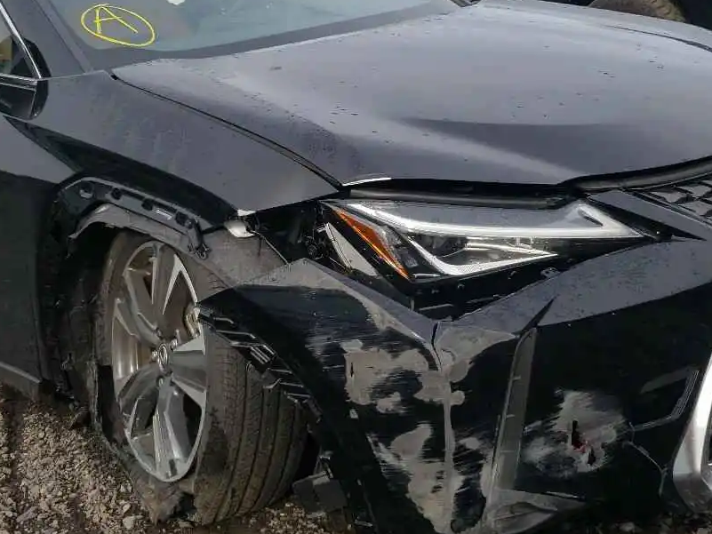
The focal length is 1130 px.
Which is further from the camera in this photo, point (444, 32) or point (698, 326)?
point (444, 32)

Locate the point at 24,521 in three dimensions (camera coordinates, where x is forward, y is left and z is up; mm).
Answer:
(3001, 882, -674)

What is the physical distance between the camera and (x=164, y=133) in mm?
2561

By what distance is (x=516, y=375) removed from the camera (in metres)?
2.17

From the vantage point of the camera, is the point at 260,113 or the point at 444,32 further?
the point at 444,32

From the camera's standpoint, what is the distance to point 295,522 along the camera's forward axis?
2848 millimetres

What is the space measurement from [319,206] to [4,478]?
60.0 inches

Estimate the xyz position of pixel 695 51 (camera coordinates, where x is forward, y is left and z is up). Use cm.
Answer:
(319, -95, 61)

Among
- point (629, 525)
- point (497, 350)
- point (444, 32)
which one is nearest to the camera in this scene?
point (497, 350)

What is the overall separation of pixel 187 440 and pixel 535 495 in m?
0.92

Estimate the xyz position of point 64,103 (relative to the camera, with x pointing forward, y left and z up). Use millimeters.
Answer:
(2823, 745, 417)

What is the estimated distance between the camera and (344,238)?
2.24 m

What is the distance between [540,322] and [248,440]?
753 mm

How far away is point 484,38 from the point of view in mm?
3099

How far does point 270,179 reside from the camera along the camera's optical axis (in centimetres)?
233

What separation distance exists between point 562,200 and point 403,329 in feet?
1.36

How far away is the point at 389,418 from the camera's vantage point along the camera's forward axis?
2.22 m

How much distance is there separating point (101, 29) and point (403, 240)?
1.26 meters

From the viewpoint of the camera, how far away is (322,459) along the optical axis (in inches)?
93.4

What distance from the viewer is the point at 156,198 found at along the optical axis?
2529 millimetres

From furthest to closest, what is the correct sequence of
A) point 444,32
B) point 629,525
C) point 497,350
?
point 444,32
point 629,525
point 497,350

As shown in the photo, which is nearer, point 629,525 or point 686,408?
point 686,408

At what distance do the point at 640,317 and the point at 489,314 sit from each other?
295 mm
